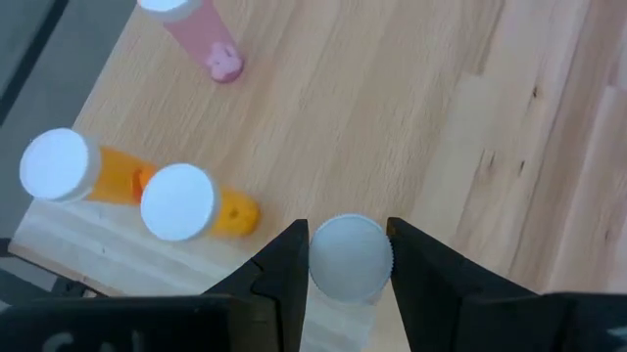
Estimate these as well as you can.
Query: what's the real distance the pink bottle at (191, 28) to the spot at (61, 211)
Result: About 12.5 centimeters.
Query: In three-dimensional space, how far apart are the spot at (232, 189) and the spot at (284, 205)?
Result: About 2.8 centimeters.
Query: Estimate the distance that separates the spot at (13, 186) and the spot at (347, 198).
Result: About 153.5 centimeters.
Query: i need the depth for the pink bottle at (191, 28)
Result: About 13.3 centimeters.
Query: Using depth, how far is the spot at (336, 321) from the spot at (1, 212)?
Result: About 152.4 centimeters.
